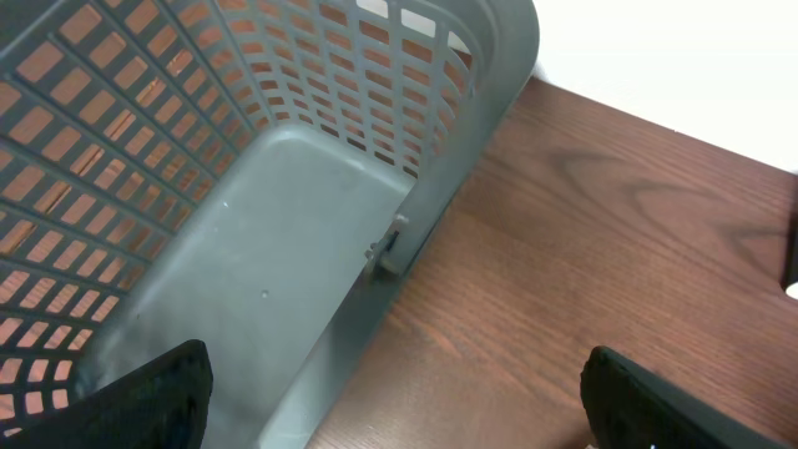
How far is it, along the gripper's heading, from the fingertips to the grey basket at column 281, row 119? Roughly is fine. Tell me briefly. 39cm more.
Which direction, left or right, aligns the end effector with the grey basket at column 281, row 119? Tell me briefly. Left, that's it.
